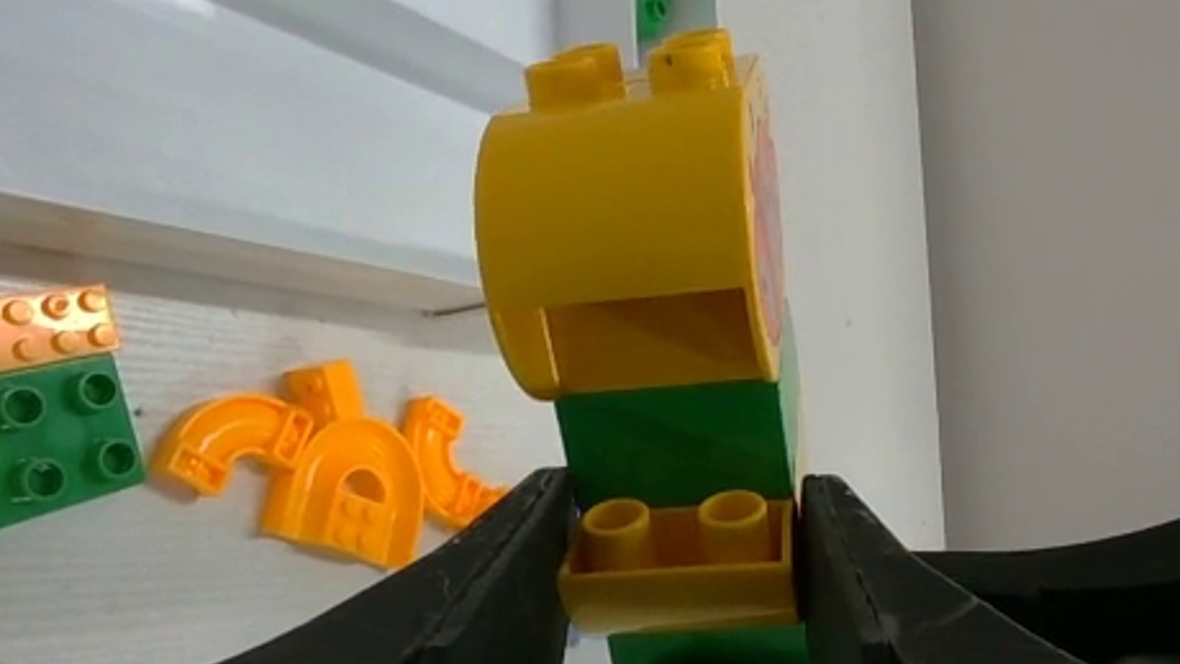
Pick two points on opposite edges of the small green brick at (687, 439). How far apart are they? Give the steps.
Real span: about 3.3 cm
Edge pixels: (568, 465), (796, 416)
Apparent span = sqrt((796 - 568)^2 + (465 - 416)^2) = 233 px
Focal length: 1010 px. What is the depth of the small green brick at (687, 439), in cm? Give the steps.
Depth = focal length * real span / apparent span = 1010 * 3.3 / 233 = 14.3 cm
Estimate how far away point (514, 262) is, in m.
0.118
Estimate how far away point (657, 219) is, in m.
0.117
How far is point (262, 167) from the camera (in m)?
0.276
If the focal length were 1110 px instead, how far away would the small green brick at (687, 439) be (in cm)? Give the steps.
Depth = focal length * real span / apparent span = 1110 * 3.3 / 233 = 15.7 cm
